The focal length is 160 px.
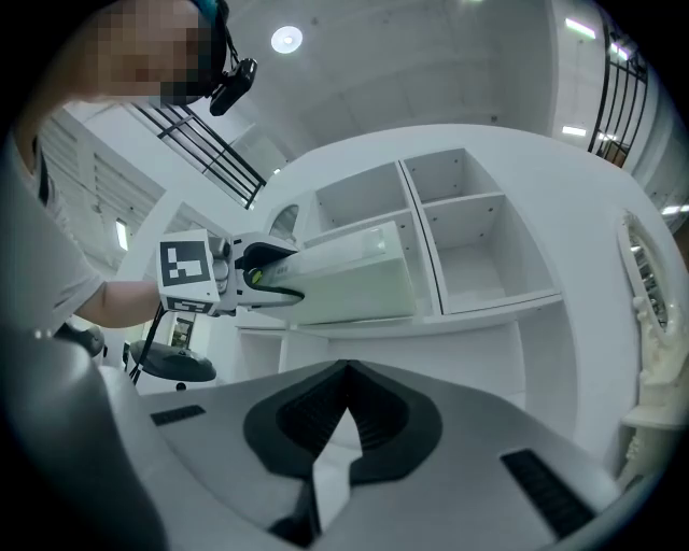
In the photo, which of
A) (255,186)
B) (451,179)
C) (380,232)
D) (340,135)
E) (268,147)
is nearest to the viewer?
(380,232)

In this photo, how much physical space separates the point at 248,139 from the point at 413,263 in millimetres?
4339

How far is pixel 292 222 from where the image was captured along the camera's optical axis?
2.247 ft

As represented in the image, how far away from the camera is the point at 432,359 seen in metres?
0.452

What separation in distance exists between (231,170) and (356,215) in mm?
2395

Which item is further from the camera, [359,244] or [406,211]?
[406,211]

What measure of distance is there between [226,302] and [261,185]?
2842mm

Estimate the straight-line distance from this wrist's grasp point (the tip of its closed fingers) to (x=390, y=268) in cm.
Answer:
11.2

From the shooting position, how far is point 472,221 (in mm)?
433

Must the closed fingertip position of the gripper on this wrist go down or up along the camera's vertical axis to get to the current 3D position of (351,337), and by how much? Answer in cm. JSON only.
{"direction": "down", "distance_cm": 16.2}

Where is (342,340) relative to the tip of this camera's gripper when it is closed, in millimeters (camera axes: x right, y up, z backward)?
(-4, -196, -497)

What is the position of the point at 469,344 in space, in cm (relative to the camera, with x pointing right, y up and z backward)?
(39.3, -21.8, -42.0)

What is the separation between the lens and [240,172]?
193.7cm

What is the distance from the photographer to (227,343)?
1022mm

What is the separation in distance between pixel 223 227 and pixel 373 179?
172.1 centimetres

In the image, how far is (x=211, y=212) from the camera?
1.404 m

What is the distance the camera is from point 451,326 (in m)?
0.352

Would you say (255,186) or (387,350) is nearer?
(387,350)

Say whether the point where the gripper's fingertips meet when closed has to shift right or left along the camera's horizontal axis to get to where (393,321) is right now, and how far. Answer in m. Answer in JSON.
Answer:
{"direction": "right", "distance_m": 0.111}

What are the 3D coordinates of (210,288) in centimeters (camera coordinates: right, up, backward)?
(-14.6, -1.4, -14.6)

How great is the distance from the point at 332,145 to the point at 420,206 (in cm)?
200.2

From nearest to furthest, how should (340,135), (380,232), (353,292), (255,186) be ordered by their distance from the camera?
(380,232)
(353,292)
(255,186)
(340,135)

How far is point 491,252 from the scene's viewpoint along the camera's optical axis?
0.484m

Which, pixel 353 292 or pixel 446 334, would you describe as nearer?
pixel 353 292

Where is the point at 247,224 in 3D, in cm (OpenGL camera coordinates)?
(-119.6, 62.9, -175.7)

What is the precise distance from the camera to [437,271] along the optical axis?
0.335 meters

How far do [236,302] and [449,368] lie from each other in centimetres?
58.0
